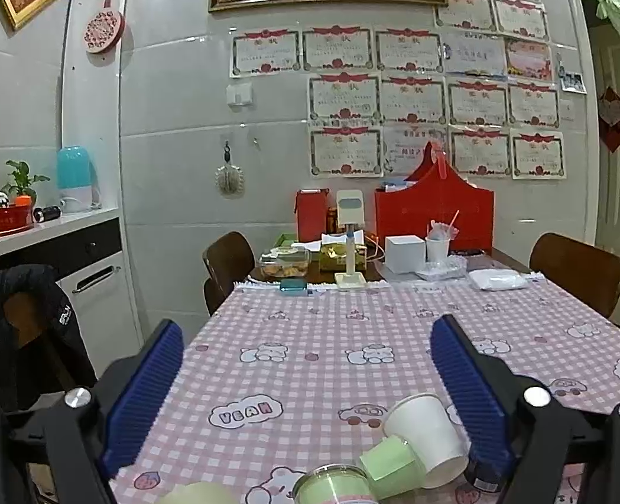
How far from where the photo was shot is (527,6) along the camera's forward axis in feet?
3.60

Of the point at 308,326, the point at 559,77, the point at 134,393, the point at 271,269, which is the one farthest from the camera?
the point at 559,77

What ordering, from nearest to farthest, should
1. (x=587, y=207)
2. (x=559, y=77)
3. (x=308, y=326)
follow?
1. (x=308, y=326)
2. (x=559, y=77)
3. (x=587, y=207)

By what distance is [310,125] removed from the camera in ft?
4.30

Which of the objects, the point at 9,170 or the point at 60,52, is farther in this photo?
the point at 60,52

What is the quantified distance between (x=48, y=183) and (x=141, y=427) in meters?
1.61

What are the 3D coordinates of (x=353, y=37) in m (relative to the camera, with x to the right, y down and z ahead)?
(0.171, -0.815, 1.215)

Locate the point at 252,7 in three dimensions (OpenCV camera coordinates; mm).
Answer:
(-232, -972, 1207)

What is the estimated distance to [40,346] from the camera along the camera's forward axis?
808 millimetres

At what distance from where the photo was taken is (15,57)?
0.96 meters

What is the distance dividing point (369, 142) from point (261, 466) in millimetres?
1191

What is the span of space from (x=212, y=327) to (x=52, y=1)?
167.1cm

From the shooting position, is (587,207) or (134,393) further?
(587,207)

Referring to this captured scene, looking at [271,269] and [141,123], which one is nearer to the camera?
[271,269]

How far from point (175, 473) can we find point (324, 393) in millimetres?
233

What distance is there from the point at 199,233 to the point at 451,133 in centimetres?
108.1

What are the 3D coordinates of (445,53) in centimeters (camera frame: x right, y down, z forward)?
(53.4, -76.3, 119.8)

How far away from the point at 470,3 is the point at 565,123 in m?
0.65

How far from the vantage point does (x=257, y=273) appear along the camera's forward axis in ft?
3.34

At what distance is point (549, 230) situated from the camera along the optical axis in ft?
4.34

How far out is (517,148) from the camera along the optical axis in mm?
1260

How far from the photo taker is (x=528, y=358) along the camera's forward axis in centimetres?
50.3

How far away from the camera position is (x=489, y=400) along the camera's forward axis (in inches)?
3.01
